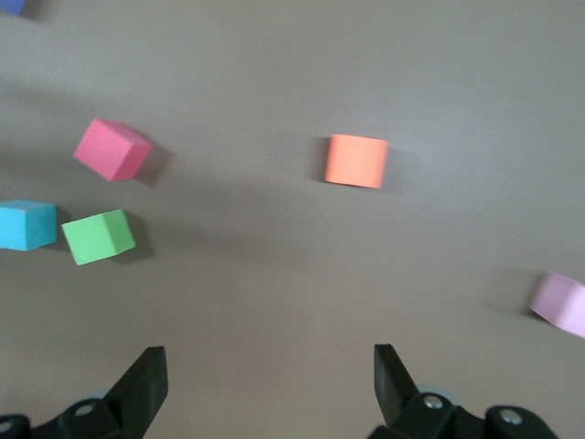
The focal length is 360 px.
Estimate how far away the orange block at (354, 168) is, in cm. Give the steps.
Real span ≈ 6.0 cm
Opposite edges: (352, 186), (359, 137)
Span in pixels = √((359 − 352)² + (186 − 137)²) = 49 px
Depth = focal length × real span ÷ span in pixels = 360 × 6.0 ÷ 49 = 44.1 cm
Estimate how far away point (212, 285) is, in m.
0.541
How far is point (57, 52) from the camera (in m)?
0.497
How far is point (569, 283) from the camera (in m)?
0.466
